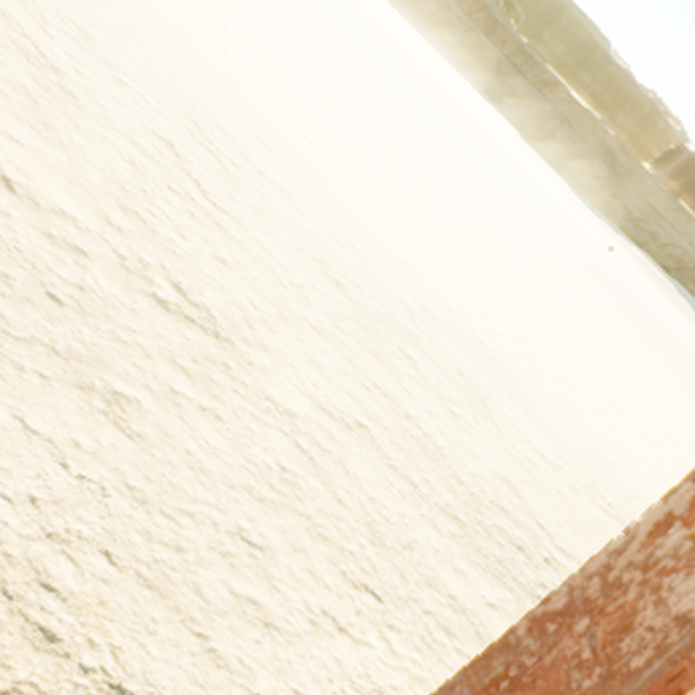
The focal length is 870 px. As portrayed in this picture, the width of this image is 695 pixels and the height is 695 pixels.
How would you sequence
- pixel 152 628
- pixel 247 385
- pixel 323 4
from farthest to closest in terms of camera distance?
pixel 323 4, pixel 247 385, pixel 152 628

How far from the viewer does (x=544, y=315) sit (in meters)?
14.7

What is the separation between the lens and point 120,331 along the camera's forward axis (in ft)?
14.3

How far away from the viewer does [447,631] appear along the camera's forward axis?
14.4 ft

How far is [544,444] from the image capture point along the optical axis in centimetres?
842

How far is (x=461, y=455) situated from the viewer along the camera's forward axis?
6.45 meters

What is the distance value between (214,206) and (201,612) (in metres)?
3.90

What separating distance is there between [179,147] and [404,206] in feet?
18.6

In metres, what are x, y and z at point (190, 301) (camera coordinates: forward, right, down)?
(5.13, -0.85, -0.26)

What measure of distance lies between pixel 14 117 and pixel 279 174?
356cm

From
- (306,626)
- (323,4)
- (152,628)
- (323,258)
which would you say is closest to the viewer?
(152,628)

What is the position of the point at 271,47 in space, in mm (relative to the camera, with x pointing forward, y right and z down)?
(13823, -1059, -4637)

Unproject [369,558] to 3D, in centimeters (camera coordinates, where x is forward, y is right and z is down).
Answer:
(439, 14, 107)

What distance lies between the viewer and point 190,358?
15.2ft

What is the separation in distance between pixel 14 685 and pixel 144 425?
1478 mm

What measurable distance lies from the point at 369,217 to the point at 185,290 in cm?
519

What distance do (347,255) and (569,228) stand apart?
34.2 metres

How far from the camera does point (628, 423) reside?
42.5ft

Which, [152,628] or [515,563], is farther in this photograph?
[515,563]

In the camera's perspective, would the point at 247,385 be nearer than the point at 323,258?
Yes

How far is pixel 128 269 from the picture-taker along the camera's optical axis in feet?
16.0

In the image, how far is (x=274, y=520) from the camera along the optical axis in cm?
405

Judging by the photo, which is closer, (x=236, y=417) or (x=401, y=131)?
(x=236, y=417)
